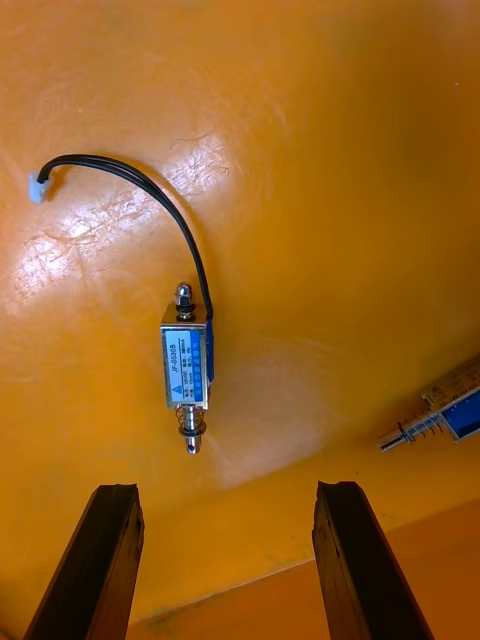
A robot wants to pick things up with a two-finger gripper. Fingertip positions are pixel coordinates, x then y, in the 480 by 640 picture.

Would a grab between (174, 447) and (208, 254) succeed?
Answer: No

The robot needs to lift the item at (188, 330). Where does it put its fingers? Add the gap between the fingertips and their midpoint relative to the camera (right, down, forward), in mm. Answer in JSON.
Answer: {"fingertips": [[136, 365], [245, 367]], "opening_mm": 37, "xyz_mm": [-13, 19, 132]}

